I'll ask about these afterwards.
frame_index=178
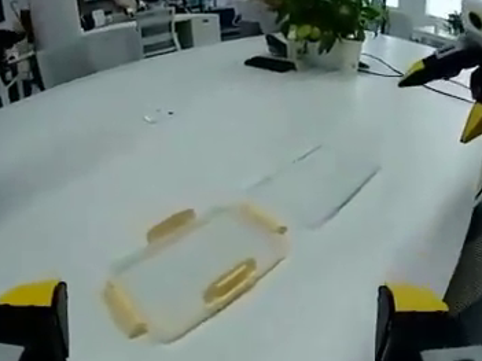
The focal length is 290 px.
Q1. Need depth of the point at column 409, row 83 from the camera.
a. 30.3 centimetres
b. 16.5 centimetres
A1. a

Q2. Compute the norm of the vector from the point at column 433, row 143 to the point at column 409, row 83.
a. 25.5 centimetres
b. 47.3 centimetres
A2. a

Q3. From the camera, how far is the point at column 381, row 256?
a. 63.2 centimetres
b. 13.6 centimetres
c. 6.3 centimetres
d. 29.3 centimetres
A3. d

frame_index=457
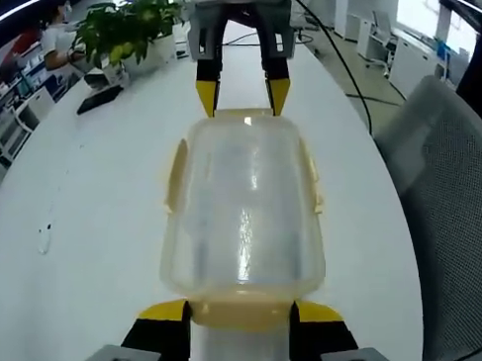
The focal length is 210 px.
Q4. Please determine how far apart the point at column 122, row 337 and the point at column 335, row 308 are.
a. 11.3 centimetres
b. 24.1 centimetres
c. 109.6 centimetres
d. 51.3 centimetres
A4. b

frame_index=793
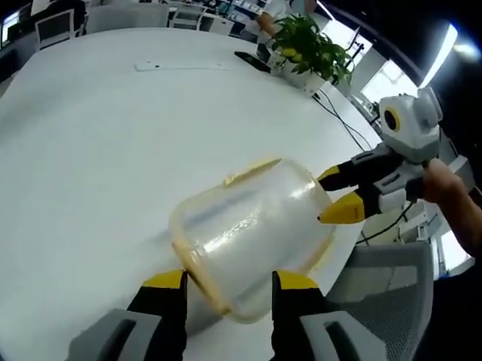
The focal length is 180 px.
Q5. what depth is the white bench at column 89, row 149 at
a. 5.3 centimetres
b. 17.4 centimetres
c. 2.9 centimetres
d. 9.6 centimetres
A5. b

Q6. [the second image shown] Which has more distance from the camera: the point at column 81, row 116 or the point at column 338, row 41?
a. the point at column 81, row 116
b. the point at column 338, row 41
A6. b

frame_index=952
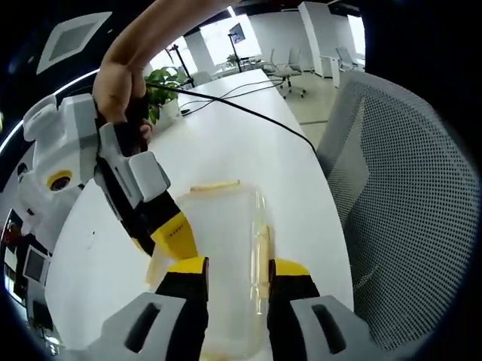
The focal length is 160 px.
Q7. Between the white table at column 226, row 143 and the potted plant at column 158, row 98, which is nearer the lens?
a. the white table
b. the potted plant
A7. a

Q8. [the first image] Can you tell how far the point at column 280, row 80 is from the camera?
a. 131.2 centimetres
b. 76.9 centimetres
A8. b

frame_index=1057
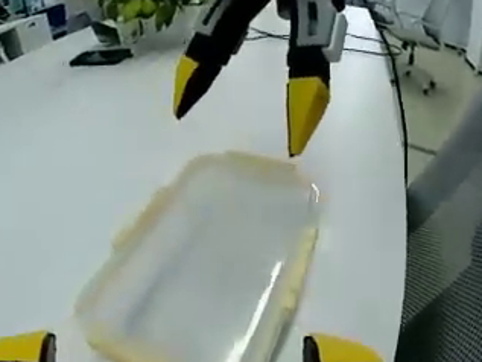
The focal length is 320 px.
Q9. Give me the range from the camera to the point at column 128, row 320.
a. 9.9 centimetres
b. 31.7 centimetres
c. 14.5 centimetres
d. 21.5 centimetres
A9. d

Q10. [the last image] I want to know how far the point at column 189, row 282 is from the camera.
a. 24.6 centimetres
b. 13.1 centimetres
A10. a

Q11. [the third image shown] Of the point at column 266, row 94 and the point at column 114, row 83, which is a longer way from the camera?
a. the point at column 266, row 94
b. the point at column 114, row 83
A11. a

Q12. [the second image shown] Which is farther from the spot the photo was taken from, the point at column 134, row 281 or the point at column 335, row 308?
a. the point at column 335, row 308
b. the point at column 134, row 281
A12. b

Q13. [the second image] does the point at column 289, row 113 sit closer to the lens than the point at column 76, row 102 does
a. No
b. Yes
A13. b

